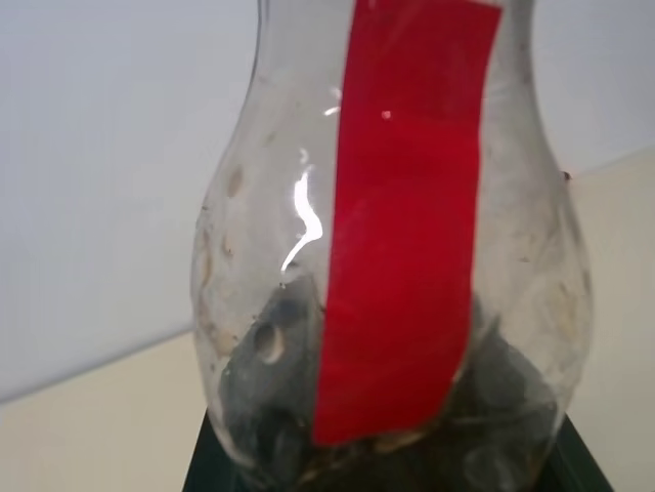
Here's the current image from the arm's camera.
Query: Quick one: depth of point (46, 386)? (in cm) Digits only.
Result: 52
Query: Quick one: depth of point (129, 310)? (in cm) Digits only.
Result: 52
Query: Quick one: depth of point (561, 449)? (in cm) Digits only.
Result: 7
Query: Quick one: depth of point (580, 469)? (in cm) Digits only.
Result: 6
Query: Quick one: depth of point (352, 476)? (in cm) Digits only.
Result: 7
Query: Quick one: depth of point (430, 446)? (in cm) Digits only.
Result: 7
